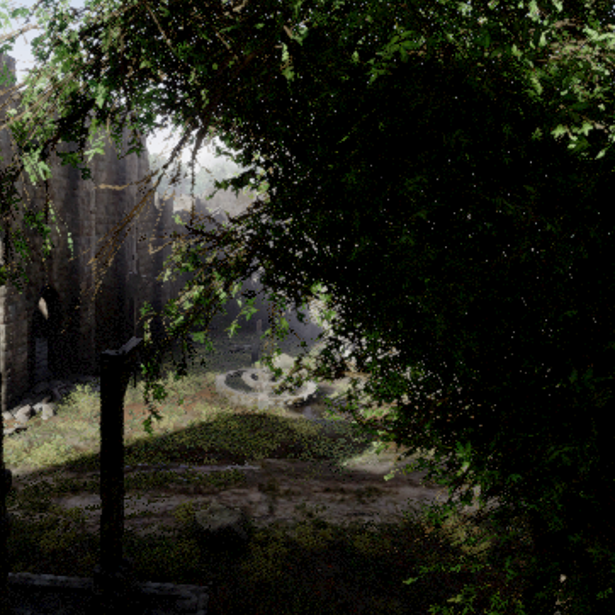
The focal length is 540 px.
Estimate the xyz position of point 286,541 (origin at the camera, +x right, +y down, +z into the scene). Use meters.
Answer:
(-0.49, 5.57, 12.67)

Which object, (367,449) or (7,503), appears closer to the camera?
(7,503)

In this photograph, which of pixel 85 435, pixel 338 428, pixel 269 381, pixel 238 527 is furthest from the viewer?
pixel 269 381

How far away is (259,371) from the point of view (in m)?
22.6

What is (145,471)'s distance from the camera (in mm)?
15017

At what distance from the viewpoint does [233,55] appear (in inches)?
83.9

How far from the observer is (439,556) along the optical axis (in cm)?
1277

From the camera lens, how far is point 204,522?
41.6ft

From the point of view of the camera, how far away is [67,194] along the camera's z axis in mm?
21778

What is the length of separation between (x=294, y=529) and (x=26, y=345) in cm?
1267

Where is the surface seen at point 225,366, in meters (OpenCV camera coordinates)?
(-4.20, 3.06, 27.39)

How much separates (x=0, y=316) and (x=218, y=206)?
21.2 m

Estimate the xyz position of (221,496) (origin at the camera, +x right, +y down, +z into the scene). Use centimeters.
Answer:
(-228, 512, 1418)

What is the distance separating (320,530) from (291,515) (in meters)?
0.85

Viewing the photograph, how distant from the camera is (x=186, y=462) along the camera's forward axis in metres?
15.9

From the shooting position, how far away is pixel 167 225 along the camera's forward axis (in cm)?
3179

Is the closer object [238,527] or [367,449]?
[238,527]

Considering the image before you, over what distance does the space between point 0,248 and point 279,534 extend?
13283 millimetres

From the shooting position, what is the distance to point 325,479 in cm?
1569

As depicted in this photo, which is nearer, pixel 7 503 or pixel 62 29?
pixel 62 29

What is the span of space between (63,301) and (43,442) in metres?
7.69

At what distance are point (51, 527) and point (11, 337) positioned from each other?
9029 millimetres

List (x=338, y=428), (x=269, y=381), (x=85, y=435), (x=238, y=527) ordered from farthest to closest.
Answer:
1. (x=269, y=381)
2. (x=338, y=428)
3. (x=85, y=435)
4. (x=238, y=527)
